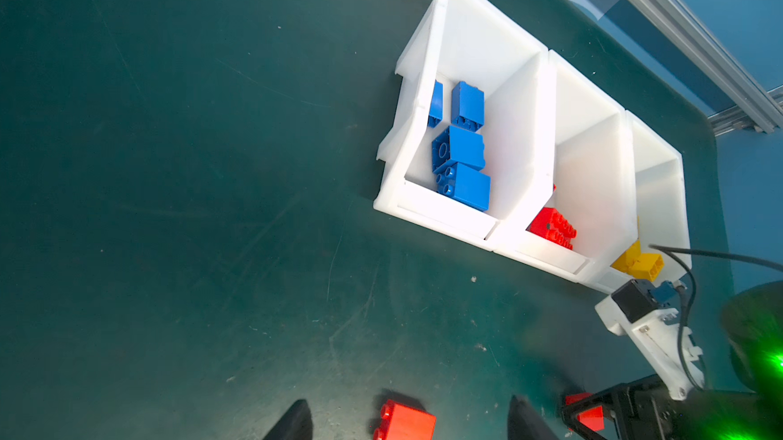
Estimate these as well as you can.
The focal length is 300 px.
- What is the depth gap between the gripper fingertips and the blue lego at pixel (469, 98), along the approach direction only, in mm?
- It's 270 mm.
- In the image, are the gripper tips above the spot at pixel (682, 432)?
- Yes.
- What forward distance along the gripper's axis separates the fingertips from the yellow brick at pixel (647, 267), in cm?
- I'd say 22.5 cm.
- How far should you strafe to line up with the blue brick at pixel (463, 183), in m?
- Close to 0.050 m right.
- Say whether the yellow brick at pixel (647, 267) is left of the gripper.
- no
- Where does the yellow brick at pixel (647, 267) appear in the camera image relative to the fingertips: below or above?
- The yellow brick at pixel (647, 267) appears above the fingertips in the camera image.
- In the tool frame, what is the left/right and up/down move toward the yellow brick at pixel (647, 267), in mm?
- You'd move 277 mm right and 104 mm down.
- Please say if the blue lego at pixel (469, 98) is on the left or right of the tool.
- Right, judging by the image.
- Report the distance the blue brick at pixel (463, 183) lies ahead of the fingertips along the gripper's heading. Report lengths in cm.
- Around 18.9 cm to go.
